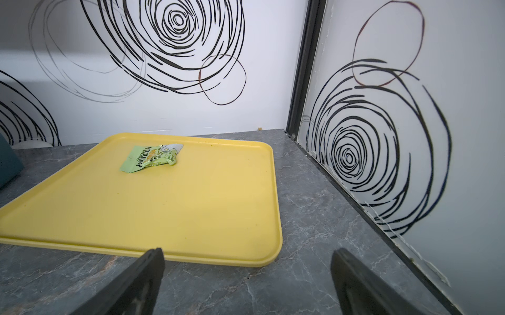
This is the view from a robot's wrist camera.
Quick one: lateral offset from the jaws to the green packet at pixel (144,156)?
left by 213 millimeters
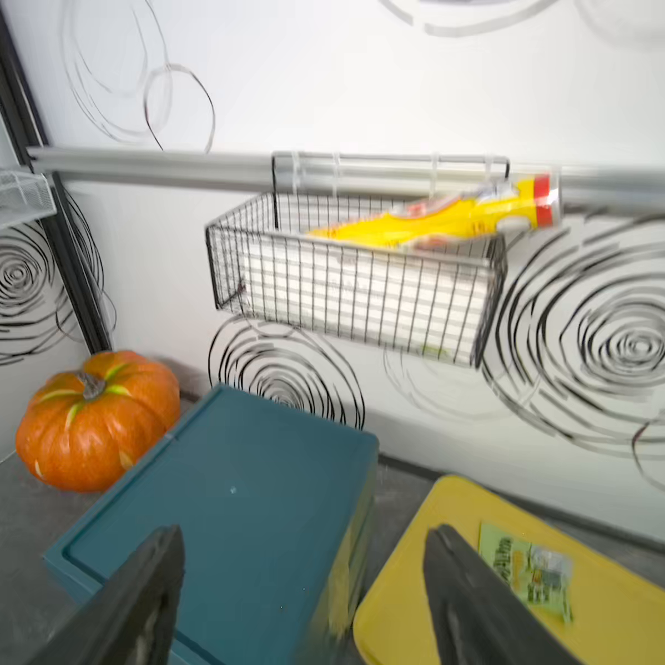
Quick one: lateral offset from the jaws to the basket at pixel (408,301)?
right by 85 millimeters
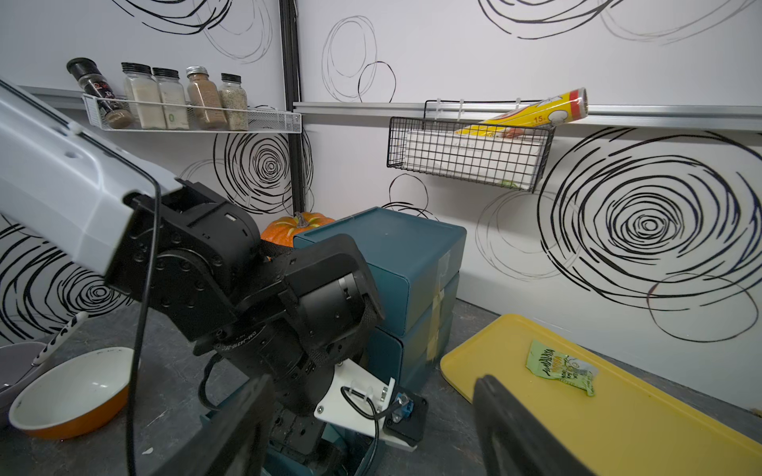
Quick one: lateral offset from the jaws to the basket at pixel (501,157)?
right by 194 millimeters
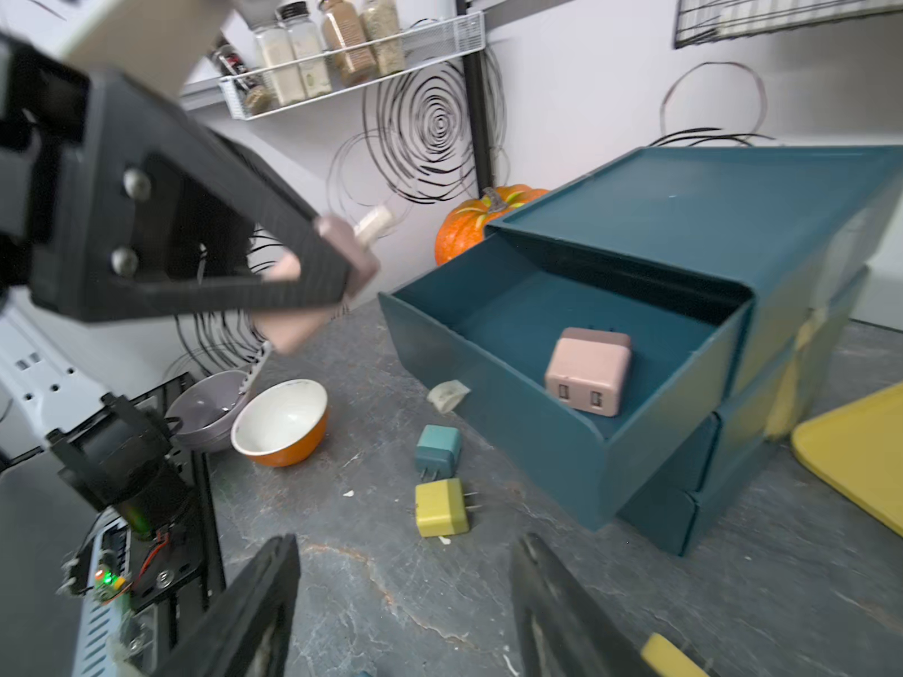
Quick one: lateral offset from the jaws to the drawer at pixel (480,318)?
right by 65 millimeters
